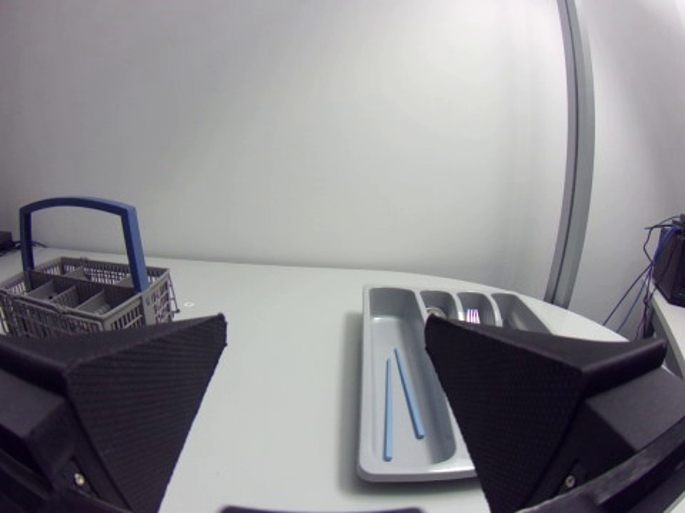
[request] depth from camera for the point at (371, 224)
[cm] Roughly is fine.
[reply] I'd say 80 centimeters.
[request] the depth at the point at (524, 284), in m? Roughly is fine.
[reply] Depth: 0.88 meters.
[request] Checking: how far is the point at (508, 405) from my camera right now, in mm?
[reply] 65 millimeters, roughly.
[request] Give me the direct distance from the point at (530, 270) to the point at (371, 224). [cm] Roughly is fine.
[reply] Straight line: 51 centimeters.
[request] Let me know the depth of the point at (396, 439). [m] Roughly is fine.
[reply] Roughly 0.28 meters from the viewpoint.
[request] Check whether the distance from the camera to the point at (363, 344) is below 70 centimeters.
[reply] Yes.
